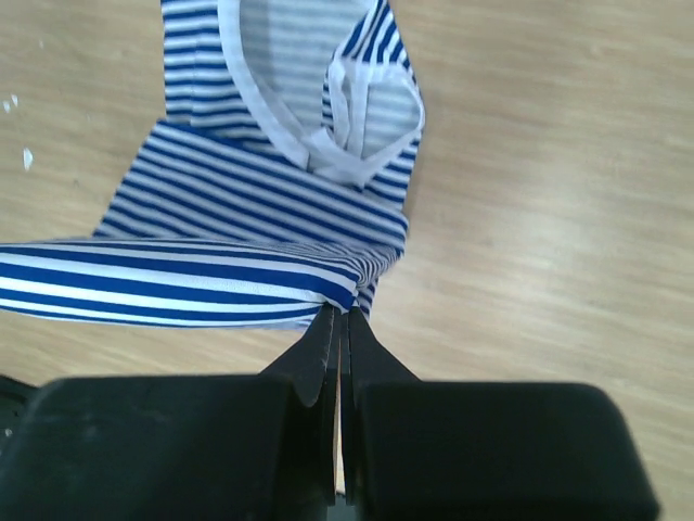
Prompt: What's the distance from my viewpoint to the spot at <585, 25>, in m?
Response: 0.239 m

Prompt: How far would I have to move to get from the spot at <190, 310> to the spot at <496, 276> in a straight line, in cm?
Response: 21.2 cm

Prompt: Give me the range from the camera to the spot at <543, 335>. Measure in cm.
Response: 29.5 cm

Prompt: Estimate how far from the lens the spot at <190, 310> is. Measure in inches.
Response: 5.8 in

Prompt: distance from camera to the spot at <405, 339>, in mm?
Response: 318 mm

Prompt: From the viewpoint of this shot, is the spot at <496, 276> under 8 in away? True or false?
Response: false

